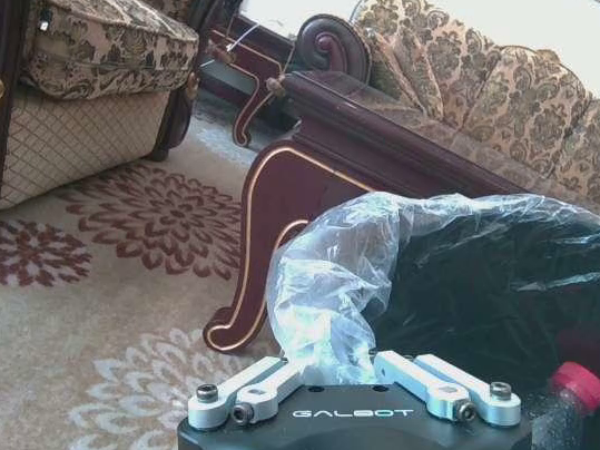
Q: From this vantage point, how far off is the point at (360, 50)?
A: 1.73 m.
Q: What's the distance from my viewpoint to the point at (216, 216)?
A: 1.30 m.
Q: How far off is the point at (70, 247) from whoever took this picture?
A: 0.90 m.
Q: Estimate the distance that separates the point at (440, 9) and the point at (70, 247).
A: 2.08 m.
Q: Assess if the point at (598, 77) is at a larger distance from the camera than the point at (26, 58). Write 1 for yes and 0 for no.
A: 1
Q: Can you tell if the point at (440, 9) is more than 5 m away from the camera? Write 1 for yes and 0 for no.
A: 0
Q: What's the distance from my viewpoint to the point at (596, 5)?
A: 2.29 m.
